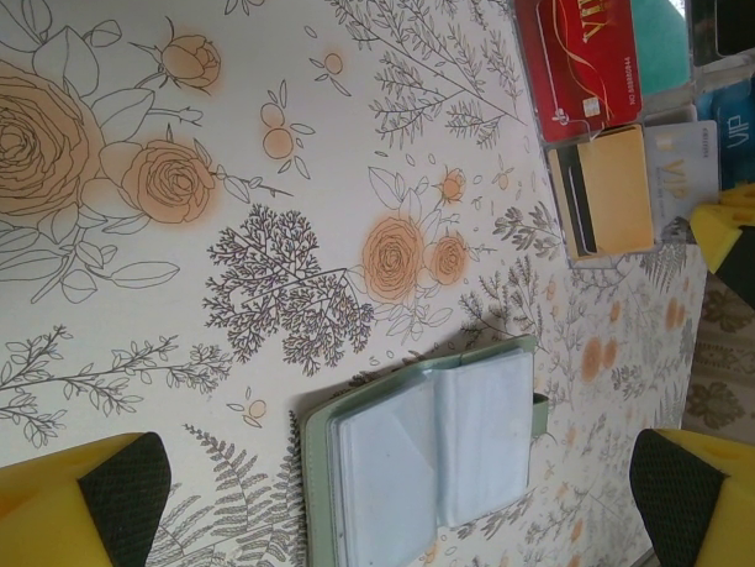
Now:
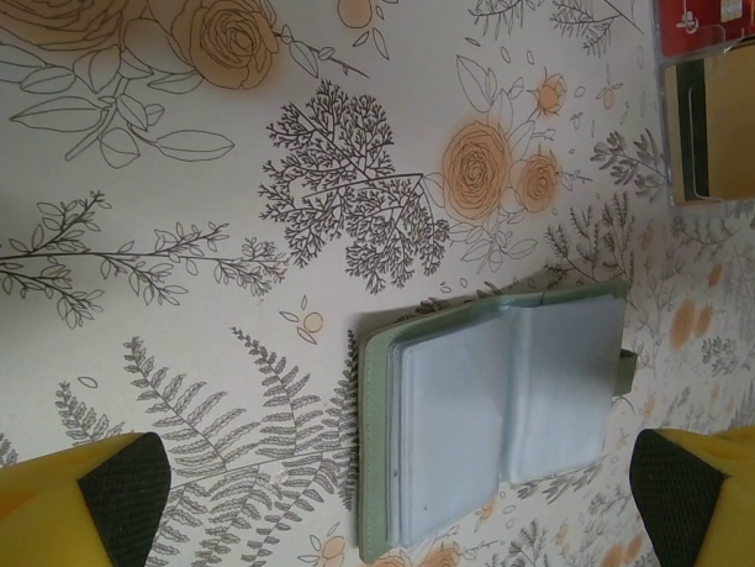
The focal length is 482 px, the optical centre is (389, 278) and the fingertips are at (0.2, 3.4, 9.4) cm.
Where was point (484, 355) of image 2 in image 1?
[412, 417]
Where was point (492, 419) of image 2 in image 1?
[426, 472]
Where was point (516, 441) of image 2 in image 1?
[449, 489]
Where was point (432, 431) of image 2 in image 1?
[371, 492]
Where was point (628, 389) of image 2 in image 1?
[544, 429]
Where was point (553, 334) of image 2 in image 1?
[472, 389]
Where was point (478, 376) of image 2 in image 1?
[408, 436]
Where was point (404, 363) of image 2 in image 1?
[341, 435]
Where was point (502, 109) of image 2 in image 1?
[411, 204]
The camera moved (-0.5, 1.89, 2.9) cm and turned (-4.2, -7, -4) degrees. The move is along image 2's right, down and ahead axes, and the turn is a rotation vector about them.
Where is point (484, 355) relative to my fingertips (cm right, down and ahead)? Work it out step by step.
In image 1: (412, 417)
Lens distortion: small
Without the rotation = (412, 417) rotated by (4.2, 7, 4) degrees = (462, 384)
Shift in y = 384 - 355 = 29 px
Pixels from centre = 384 - 278 = 106 px
Depth = (focal length * move down - pixels from centre * move ahead) / shift = (482 * 1.89 - 106 * 2.9) / 29 = (910.98 - 307.4) / 29 = 603.58 / 29 = 20.8 cm
Right of the camera = (x - centre x) * depth / focal length = (484 - 389) * 20.8 / 482 = 4.1 cm
Down from the camera = (y - centre y) * depth / focal length = (355 - 278) * 20.8 / 482 = 3.3 cm
Offset = (right, down, depth) - fingertips = (4.1, 3.3, 20.8) - (0.2, 3.4, 9.4) = (3.9, -0.1, 11.4) cm
Between the fingers? no
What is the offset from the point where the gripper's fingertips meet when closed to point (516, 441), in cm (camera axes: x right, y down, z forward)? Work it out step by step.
In image 1: (449, 489)
Lens distortion: small
Without the rotation = (449, 489) rotated by (4.2, 7, 4) degrees = (494, 458)
Shift in x = 494 - 516 = -22 px
Pixels from centre = 494 - 389 = 105 px
Depth = (focal length * move right - pixels from centre * move ahead) / shift = (482 * (-0.5) - 105 * 2.9) / (-22) = (-241 - 304.5) / (-22) = -545.5 / (-22) = 24.8 cm
Right of the camera = (x - centre x) * depth / focal length = (516 - 389) * 24.8 / 482 = 6.5 cm
Down from the camera = (y - centre y) * depth / focal length = (441 - 278) * 24.8 / 482 = 8.4 cm
Offset = (right, down, depth) - fingertips = (6.5, 8.4, 24.8) - (0.2, 3.4, 9.4) = (6.3, 5.0, 15.4) cm
Between the fingers? no
